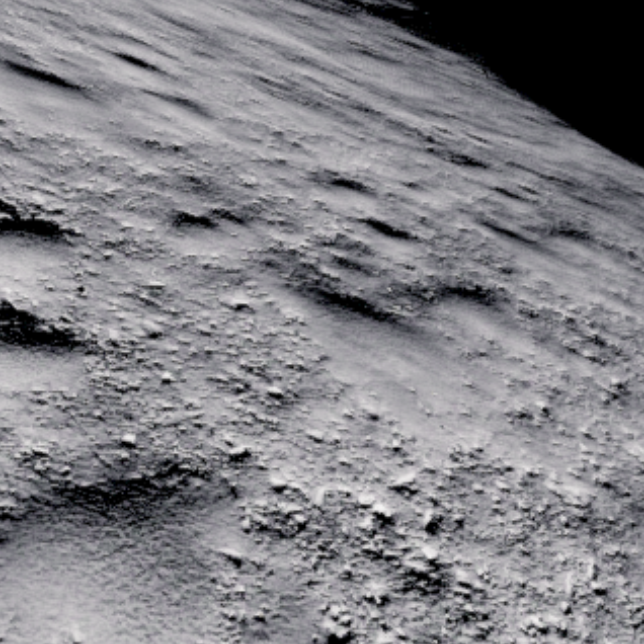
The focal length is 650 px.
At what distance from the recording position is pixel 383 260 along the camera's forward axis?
6046 millimetres

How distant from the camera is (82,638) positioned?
92.7 inches

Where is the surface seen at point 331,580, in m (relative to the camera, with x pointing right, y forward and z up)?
(0.04, 2.97, -1.08)

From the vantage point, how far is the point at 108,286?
4011 mm

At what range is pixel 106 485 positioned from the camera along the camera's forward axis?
2874 millimetres

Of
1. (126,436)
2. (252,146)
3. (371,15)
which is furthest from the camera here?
(371,15)

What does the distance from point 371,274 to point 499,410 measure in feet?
5.39

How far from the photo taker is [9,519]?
258 cm

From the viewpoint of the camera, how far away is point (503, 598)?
130 inches

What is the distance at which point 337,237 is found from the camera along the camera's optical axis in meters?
6.03

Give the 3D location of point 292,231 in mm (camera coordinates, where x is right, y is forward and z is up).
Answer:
(-259, 5742, 835)

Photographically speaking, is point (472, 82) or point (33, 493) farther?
point (472, 82)

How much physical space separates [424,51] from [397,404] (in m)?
15.2

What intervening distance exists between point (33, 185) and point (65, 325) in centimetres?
159

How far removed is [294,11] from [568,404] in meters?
13.9

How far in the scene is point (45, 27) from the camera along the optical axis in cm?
766

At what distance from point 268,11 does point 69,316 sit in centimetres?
1360

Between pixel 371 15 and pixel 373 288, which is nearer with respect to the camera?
pixel 373 288

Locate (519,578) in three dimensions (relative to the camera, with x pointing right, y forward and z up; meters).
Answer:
(0.99, 3.46, -1.25)

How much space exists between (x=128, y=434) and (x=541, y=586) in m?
2.19

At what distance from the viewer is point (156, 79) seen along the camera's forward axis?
7.78 metres

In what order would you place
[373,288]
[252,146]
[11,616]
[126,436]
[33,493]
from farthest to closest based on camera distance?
[252,146] → [373,288] → [126,436] → [33,493] → [11,616]

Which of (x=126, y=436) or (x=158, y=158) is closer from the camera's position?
(x=126, y=436)
